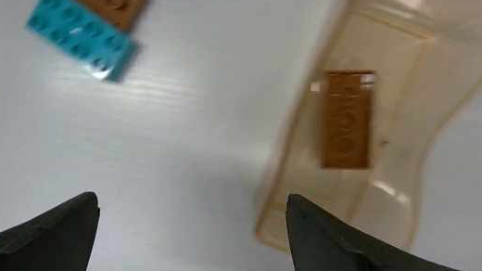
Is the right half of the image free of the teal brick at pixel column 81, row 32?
Yes
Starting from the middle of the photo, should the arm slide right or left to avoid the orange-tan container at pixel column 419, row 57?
Left
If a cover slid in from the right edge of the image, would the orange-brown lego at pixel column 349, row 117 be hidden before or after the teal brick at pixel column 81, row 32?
Before
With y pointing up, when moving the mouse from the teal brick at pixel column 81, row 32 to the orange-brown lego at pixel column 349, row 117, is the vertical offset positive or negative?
Negative
